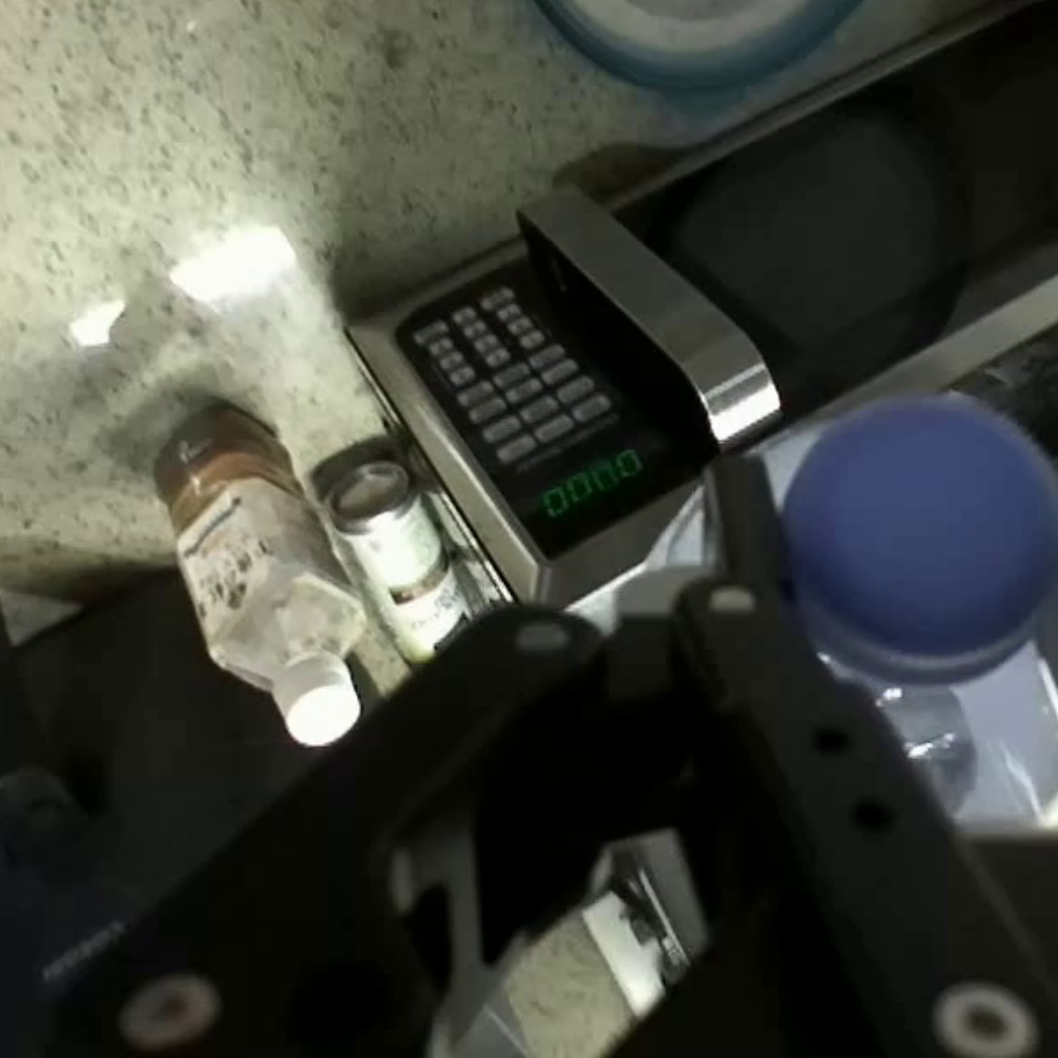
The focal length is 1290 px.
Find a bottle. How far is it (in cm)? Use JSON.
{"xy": [279, 606], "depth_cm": 57.3}
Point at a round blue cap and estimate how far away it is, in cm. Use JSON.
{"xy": [926, 532], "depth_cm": 14.7}
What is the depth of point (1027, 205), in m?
0.62
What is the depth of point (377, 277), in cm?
70.0
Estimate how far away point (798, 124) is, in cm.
73.6
